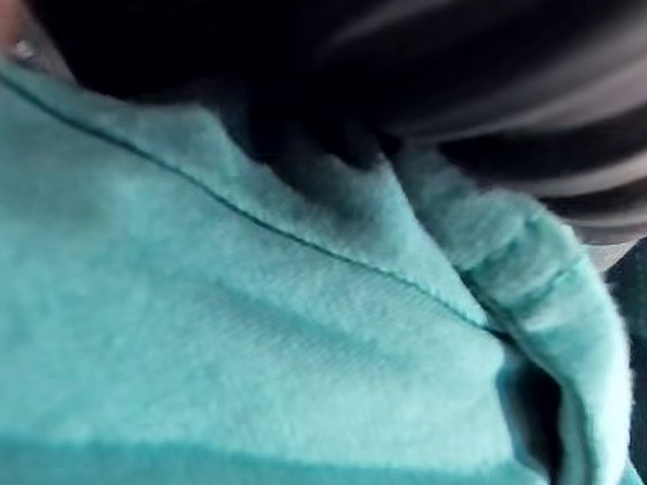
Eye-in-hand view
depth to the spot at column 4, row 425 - 5.8 centimeters
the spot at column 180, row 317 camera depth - 7.0 centimeters
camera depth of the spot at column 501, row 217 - 7.3 centimeters
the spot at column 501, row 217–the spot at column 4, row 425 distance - 8.4 centimeters
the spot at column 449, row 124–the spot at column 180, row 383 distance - 6.0 centimeters
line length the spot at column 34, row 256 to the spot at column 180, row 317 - 2.4 centimeters
